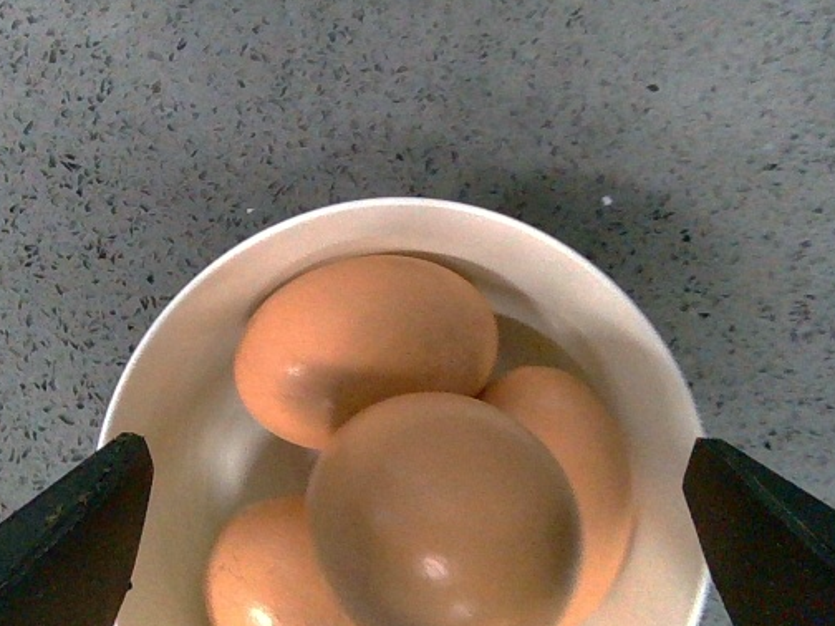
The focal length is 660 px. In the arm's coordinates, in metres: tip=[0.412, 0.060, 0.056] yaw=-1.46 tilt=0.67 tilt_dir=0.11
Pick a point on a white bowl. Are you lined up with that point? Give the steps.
White bowl: pixel (569, 317)
Where the gripper would land if lowered vertically: (405, 455)
Offset right in the image ≈ 0.037 m
Offset up in the image ≈ 0.026 m
Image right, in the arm's axes = (cos(yaw), sin(yaw)) = (cos(-1.46), sin(-1.46)) = (0.111, -0.994)
Image up, in the arm's axes = (-sin(yaw), cos(yaw)) = (0.994, 0.111)
Move = offset right * image right + offset up * image up = 0.037 * (0.111, -0.994) + 0.026 * (0.994, 0.111) = (0.030, -0.034) m
New position = tip + move = (0.412, 0.060) + (0.030, -0.034) = (0.442, 0.026) m
Distance to move = sqrt(0.030^2 + (-0.034)^2) = 0.045 m
Lined up (within 0.02 m)? 0.045 >= 0.02, so no
